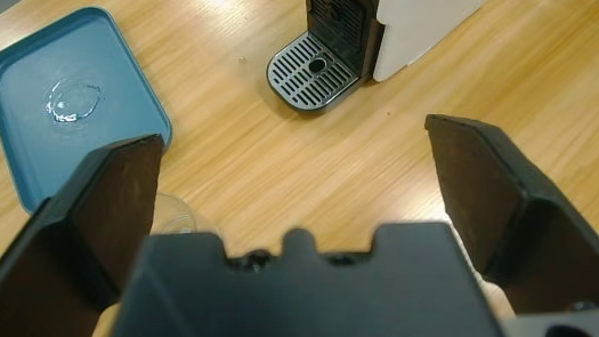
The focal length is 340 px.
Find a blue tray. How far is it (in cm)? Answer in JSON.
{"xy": [69, 91], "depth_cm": 39.8}
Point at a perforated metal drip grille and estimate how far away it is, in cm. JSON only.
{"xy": [307, 74], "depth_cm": 35.9}
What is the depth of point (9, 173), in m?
0.368
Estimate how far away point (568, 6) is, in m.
0.394
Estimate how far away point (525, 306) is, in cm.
7.9
